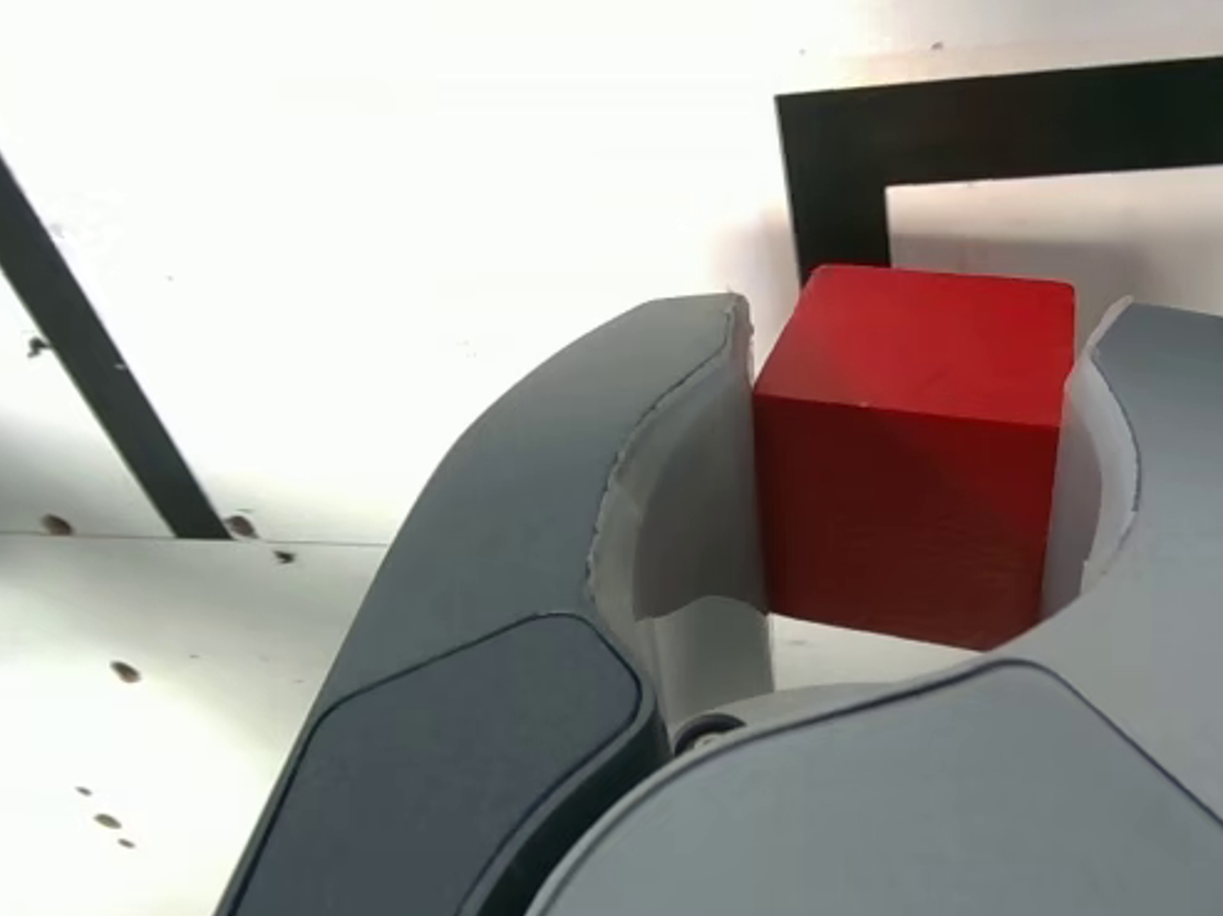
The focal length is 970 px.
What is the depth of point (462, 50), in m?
0.174
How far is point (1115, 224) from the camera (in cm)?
17.0
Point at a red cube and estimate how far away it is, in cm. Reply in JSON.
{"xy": [879, 517], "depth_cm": 12.3}
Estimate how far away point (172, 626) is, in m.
0.299
